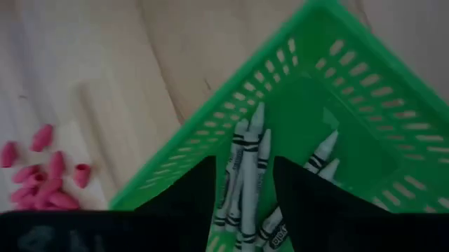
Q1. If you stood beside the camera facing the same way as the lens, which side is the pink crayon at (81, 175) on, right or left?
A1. Left.

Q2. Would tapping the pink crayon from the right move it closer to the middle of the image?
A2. No.

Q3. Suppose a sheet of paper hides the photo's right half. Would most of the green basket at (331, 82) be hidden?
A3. Yes.

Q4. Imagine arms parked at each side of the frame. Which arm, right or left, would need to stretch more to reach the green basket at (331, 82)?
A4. Left.

